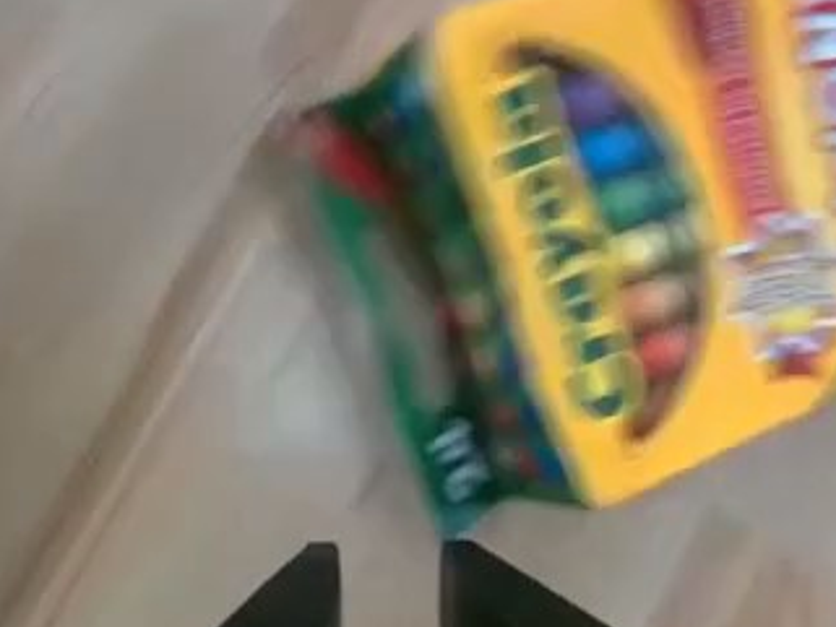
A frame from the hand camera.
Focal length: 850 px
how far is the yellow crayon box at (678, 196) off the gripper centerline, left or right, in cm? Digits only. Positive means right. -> +4.3
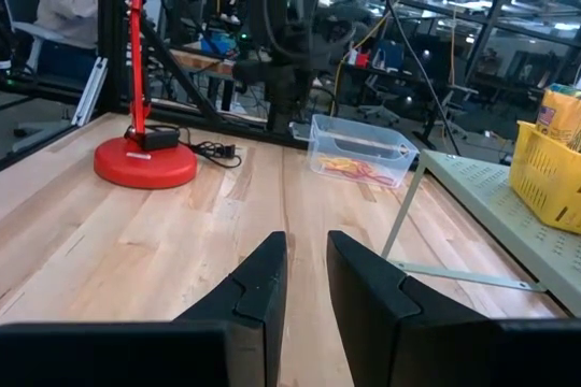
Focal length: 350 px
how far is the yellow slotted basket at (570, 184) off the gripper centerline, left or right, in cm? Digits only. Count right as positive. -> +19.1
